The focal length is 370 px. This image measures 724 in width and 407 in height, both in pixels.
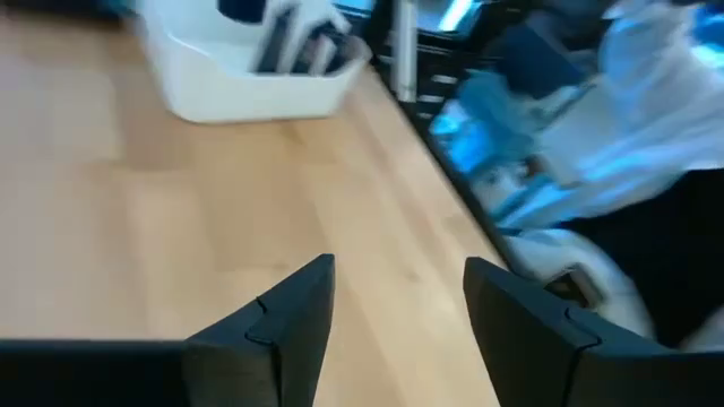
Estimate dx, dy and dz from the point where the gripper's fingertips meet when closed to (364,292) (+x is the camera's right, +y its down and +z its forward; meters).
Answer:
(-0.011, 0.051, 0.195)

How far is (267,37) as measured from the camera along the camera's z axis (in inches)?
12.84

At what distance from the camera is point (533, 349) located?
0.230 feet

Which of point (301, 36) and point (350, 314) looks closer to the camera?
point (350, 314)

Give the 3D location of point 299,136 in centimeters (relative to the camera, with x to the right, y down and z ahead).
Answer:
(-6.9, -7.5, 38.5)

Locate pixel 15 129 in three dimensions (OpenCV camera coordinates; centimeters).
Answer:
(-25.2, -5.6, 26.1)

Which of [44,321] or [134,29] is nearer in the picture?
[44,321]

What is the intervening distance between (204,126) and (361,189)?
161 mm

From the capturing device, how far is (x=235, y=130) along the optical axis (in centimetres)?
35.2

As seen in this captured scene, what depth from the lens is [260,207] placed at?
310mm

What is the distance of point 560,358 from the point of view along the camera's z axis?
6.2 cm

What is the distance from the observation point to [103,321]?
0.705 ft

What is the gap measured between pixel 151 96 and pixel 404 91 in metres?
0.32

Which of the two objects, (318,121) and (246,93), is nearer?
(246,93)

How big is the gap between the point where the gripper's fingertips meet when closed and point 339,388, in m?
0.18

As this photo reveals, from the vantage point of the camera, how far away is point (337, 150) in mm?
396

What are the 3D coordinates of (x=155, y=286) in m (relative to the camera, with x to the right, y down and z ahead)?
(-0.138, 0.052, 0.239)

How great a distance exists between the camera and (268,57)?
33.7 centimetres

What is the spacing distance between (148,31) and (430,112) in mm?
519

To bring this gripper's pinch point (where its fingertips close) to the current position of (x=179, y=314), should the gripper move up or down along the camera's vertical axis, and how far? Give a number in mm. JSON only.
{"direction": "down", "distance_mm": 50}

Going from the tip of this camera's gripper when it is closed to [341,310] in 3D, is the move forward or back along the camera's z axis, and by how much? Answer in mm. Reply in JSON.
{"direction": "forward", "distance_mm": 176}

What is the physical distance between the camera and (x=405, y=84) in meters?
0.51

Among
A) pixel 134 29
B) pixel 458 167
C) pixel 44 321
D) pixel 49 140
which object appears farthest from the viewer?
pixel 458 167

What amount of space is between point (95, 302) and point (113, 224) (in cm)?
5.7

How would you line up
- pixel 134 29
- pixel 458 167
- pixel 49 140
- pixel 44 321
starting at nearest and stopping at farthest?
pixel 44 321, pixel 49 140, pixel 134 29, pixel 458 167

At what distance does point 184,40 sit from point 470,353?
0.43 metres

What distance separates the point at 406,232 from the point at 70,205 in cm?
27.1
